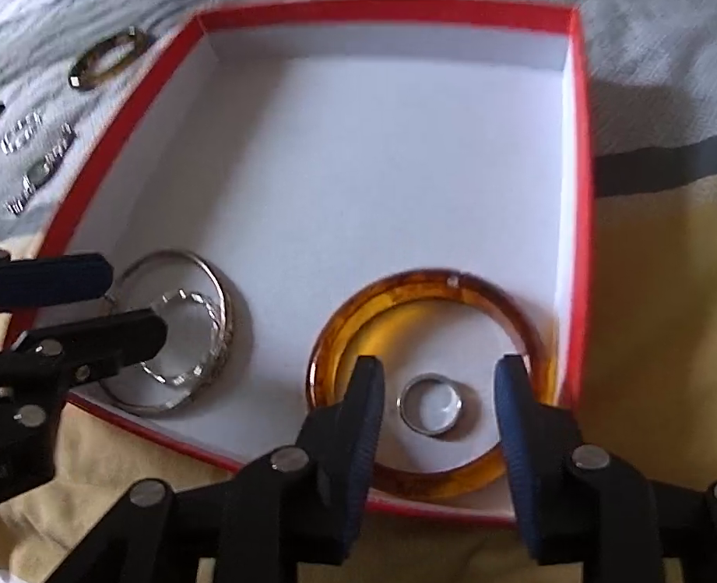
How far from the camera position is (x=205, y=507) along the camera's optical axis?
76mm

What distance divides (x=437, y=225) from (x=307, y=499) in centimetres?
12.3

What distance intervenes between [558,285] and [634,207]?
47mm

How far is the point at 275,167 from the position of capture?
20.9 centimetres

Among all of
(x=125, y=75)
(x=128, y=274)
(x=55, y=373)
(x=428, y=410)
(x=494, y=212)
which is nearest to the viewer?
(x=55, y=373)

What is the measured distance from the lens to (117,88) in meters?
0.29

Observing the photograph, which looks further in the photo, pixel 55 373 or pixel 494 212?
pixel 494 212

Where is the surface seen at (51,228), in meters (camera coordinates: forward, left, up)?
(0.175, 0.135, 0.023)

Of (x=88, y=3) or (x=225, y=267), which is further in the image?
(x=88, y=3)

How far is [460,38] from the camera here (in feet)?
0.66

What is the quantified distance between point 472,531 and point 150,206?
7.66 inches

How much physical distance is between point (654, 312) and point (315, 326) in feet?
0.39

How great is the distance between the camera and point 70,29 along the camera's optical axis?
1.282 ft

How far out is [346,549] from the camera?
2.74 inches

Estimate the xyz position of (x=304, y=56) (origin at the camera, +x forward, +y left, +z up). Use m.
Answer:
(0.237, 0.033, 0.126)

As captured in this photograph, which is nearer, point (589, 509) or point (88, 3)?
point (589, 509)

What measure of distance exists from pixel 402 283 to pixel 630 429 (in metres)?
0.09

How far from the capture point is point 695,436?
11.4 cm

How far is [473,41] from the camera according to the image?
20.0 centimetres

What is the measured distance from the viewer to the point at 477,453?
137 mm

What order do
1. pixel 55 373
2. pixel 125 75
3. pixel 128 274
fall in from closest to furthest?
1. pixel 55 373
2. pixel 128 274
3. pixel 125 75

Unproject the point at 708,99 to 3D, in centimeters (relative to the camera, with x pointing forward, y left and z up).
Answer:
(17.3, -16.9, 9.2)

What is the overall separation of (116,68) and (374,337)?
0.30 m
